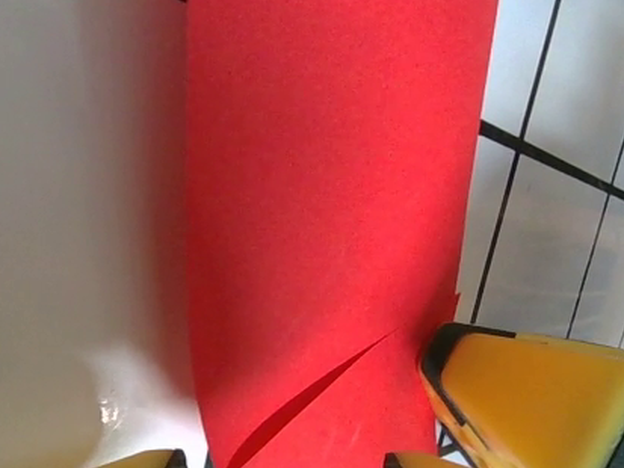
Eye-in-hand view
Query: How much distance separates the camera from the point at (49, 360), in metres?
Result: Roughly 0.084 m.
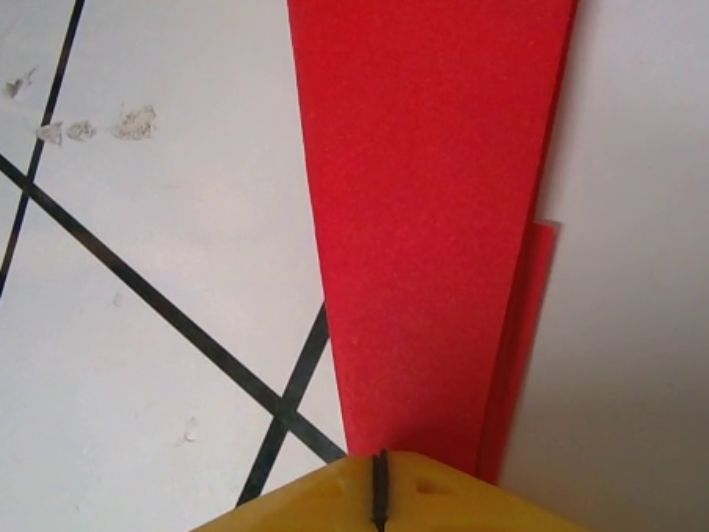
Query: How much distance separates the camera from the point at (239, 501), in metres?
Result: Roughly 0.116 m.
